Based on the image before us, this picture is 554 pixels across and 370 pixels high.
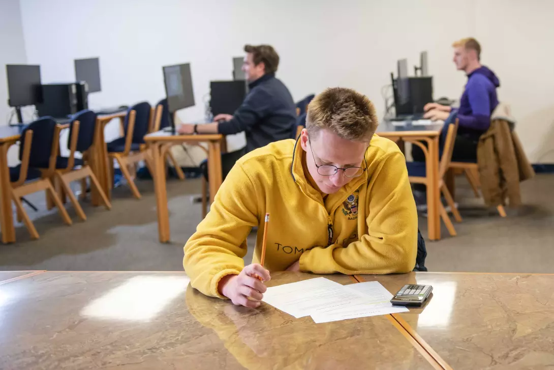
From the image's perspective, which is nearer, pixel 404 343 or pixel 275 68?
pixel 404 343

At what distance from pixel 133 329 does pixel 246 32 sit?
5528mm

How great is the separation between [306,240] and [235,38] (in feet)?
16.8

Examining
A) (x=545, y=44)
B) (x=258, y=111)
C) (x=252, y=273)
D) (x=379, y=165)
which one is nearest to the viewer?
(x=252, y=273)

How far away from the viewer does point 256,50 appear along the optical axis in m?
4.13

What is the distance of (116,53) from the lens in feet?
21.8

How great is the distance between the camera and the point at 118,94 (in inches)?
264

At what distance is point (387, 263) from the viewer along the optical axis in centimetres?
147

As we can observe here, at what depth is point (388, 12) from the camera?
20.0 ft

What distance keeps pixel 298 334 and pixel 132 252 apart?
114 inches

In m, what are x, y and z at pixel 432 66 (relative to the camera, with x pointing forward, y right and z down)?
(6.14, 1.58, -1.21)

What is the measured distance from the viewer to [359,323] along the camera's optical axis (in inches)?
45.9

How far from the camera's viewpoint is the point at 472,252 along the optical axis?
362cm

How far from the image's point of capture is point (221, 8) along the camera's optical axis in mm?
6371

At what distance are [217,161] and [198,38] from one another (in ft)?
9.78

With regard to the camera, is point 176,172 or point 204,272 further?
point 176,172

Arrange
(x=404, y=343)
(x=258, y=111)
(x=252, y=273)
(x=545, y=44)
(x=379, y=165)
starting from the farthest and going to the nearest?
(x=545, y=44) → (x=258, y=111) → (x=379, y=165) → (x=252, y=273) → (x=404, y=343)

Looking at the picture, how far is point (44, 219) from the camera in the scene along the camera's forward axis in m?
4.83

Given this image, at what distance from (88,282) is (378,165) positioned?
30.7 inches

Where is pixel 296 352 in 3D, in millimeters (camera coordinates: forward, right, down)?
(1050, 34, 291)

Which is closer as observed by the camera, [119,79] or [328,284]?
[328,284]

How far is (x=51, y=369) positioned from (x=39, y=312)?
283mm

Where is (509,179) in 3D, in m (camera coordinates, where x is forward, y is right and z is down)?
(4.16, 1.60, -0.04)
